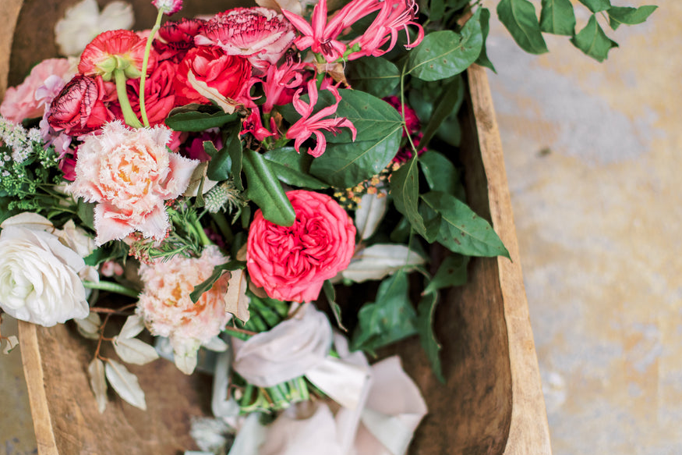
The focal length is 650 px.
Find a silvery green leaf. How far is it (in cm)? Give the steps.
Location: (381, 262)
Edge pixels: (341, 271), (418, 254)
Apparent size = √((418 − 341)² + (271 − 254)²) = 79 px
Actual size ≈ 6.0 cm
Depth = focal length × actual size ÷ apparent size = 650 × 6.0 ÷ 79 = 49.4 cm
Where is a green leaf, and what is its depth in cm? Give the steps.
Location: (429, 334)
Edge pixels: (425, 296), (436, 378)
Apparent size = √((436 − 425)² + (378 − 296)²) = 83 px
Actual size ≈ 6.6 cm
Depth = focal length × actual size ÷ apparent size = 650 × 6.6 ÷ 83 = 51.7 cm
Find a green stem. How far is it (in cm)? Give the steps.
Location: (145, 68)
Edge pixels: (142, 122), (159, 10)
Apparent size = √((159 − 142)² + (122 − 10)²) = 113 px
Actual size ≈ 6.3 cm
Depth = focal length × actual size ÷ apparent size = 650 × 6.3 ÷ 113 = 36.2 cm
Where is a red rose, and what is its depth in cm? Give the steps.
Location: (300, 247)
Edge pixels: (259, 286), (343, 209)
Apparent size = √((343 − 259)² + (286 − 209)²) = 114 px
Actual size ≈ 7.1 cm
Depth = focal length × actual size ÷ apparent size = 650 × 7.1 ÷ 114 = 40.5 cm
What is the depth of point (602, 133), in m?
0.639
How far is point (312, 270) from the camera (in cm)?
39.9
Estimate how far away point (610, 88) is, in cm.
64.4
